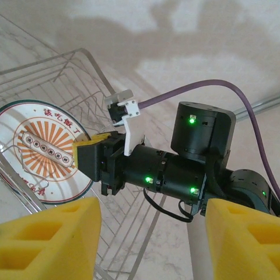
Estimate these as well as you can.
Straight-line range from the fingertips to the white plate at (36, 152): 13.0 in.
